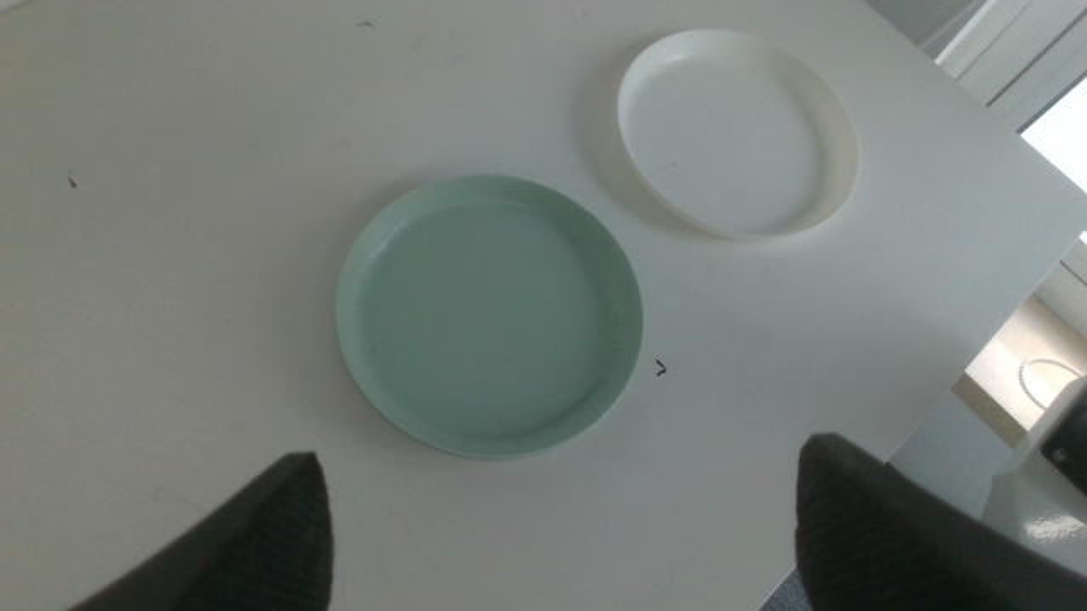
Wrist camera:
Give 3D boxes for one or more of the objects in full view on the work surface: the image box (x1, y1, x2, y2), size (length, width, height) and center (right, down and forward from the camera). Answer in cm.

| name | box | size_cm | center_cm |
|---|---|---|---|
| green plate | [336, 177, 642, 458] | [19.2, 18.6, 1.8] | [-3.3, 0.2, 49.2] |

